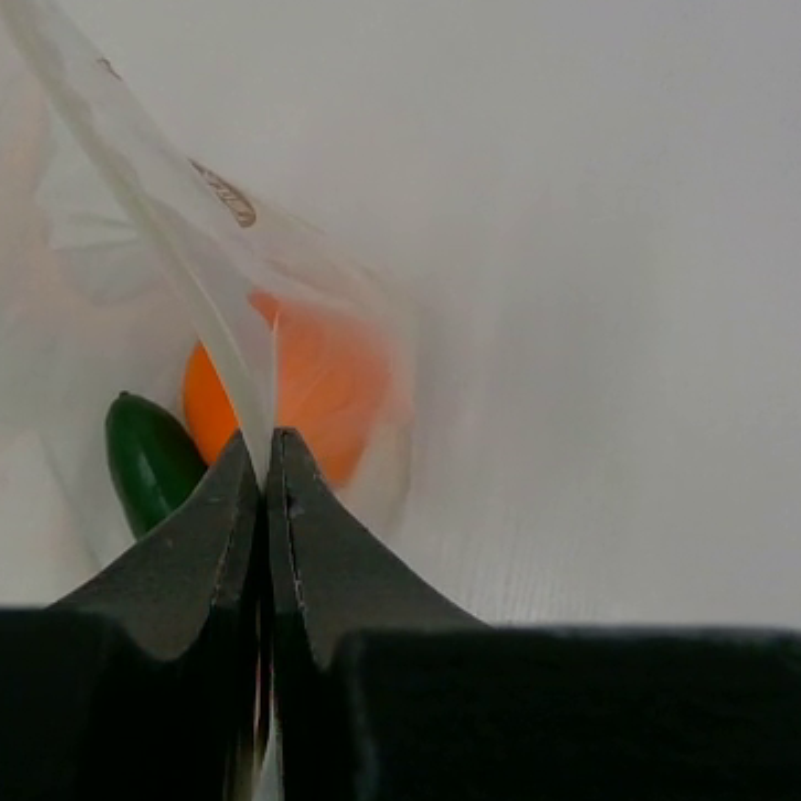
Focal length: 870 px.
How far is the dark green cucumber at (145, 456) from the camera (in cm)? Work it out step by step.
Physical span ≈ 3.2 cm
Edges: (111, 474), (188, 435)
Span in pixels = √((188 − 111)² + (474 − 435)²) = 86 px
Distance from the camera = focal length × physical span ÷ span in pixels = 870 × 3.2 ÷ 86 = 32.4 cm
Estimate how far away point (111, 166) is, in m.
0.380
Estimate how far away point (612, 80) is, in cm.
39.7
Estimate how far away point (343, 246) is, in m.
0.376
